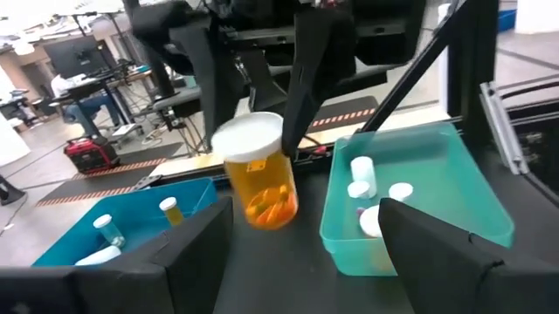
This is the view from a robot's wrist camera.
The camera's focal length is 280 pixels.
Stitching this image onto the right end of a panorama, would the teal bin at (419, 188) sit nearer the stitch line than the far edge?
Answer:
no
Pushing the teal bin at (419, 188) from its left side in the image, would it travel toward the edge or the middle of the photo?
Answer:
the edge
